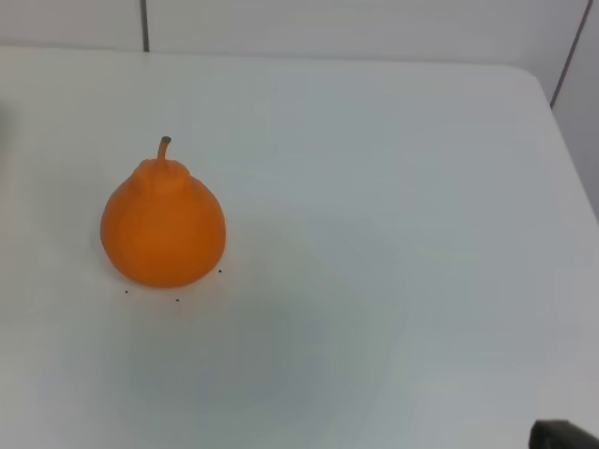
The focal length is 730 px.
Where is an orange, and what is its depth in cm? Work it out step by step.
Position in the image: (164, 222)
Opposite edges: (125, 181), (200, 277)
Size in pixels = sqrt((200 - 125)**2 + (277 - 181)**2) = 122 px
True size ~ 8.0 cm
Depth = focal length * true size / size in pixels = 730 * 8.0 / 122 = 47.9 cm
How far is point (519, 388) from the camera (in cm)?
45.0
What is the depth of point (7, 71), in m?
0.670
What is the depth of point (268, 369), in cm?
45.7
